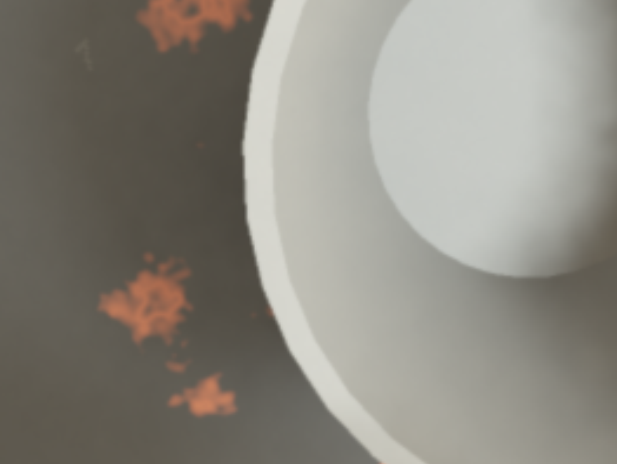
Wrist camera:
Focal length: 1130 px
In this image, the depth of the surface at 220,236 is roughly 8.0 in.
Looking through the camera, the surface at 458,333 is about 6.7 in away.
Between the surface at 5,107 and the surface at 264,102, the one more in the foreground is the surface at 264,102.
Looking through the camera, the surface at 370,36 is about 6.9 in away.
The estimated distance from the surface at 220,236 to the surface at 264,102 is 3.3 in.
